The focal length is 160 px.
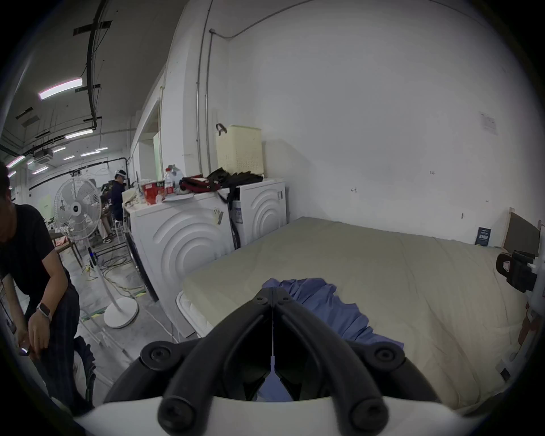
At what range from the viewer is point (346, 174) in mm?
1200

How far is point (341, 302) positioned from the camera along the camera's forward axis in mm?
468

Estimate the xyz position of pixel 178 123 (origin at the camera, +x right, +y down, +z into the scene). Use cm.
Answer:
(-105.2, -107.1, 140.1)

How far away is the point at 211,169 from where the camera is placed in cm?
172.9

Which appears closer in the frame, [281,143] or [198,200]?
[198,200]

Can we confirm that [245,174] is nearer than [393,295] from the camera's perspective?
No

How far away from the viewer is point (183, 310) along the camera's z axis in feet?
1.70

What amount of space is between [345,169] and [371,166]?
8.42 inches

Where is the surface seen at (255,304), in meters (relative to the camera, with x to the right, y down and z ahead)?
(-0.010, 0.050, 0.084)

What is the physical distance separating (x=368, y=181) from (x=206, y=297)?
1.30 meters

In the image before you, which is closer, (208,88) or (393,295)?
(393,295)

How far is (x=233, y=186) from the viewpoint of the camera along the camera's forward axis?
3.306 feet

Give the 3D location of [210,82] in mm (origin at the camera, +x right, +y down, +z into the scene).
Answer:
(-777, -1694, 1434)

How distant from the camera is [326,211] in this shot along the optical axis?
1.40m

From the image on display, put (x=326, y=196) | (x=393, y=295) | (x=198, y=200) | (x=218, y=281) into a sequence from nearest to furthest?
(x=393, y=295) → (x=218, y=281) → (x=198, y=200) → (x=326, y=196)

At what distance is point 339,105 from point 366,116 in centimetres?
25.4

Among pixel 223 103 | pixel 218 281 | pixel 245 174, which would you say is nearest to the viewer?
pixel 218 281

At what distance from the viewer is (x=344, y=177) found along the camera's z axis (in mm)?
1220

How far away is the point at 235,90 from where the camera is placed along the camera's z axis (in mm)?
1627

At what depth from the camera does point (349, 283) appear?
55.6 cm

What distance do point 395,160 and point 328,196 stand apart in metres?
0.64

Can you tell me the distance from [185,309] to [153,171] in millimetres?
4466

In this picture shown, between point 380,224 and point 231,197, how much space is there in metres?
1.16
